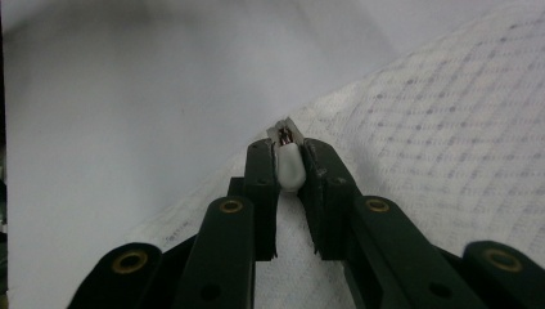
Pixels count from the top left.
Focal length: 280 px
> Tell me the distance from the viewpoint to pixel (420, 56).
About 11.8 centimetres
> Looking at this photo, what's the depth of the metal slider located at (285, 134)?
About 10.3 centimetres
> What's the camera depth reading for pixel (351, 151)?
About 11.0 centimetres
> In the actual world, the metal slider located at (285, 134) is how far from pixel (329, 49)?
About 5.6 centimetres
> distance from camera to pixel (329, 49)?
About 13.2 centimetres
> For this image, determine the depth of pixel (423, 231).
About 9.3 centimetres
> Give me the direct distance from pixel (294, 139) to pixel (420, 56).
About 6.8 centimetres
> Can you tell how far pixel (294, 139) is from the camera?
About 10.2 centimetres
